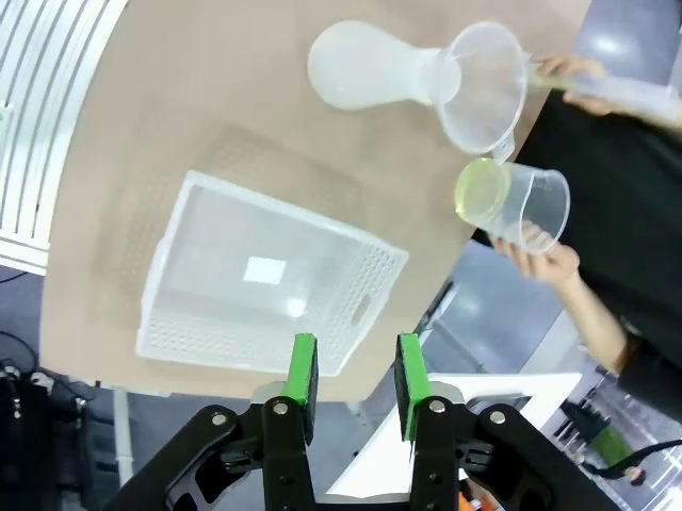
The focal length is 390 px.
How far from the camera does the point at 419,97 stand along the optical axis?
0.284m

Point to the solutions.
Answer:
(482, 193)

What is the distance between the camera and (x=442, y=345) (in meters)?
2.294

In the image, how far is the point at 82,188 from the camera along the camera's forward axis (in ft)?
1.104

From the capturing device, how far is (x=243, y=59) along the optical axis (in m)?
0.353

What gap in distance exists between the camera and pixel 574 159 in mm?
532

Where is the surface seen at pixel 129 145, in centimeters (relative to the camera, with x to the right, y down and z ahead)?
(-22.0, -12.0, 34.2)

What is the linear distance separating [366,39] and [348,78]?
4.2cm

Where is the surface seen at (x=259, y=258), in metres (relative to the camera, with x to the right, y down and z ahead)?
(-0.105, -0.004, 0.477)

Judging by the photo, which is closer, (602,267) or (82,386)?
(602,267)

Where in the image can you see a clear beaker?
[530, 209]

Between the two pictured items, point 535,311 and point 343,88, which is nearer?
point 343,88

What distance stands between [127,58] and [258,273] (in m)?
0.303

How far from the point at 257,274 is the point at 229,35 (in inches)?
11.40

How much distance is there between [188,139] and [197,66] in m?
0.078

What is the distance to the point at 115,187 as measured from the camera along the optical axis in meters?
0.355

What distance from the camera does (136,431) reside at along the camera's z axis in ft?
5.192

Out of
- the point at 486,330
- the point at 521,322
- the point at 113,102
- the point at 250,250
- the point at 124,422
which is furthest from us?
the point at 521,322

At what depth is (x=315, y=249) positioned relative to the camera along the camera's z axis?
1.672ft
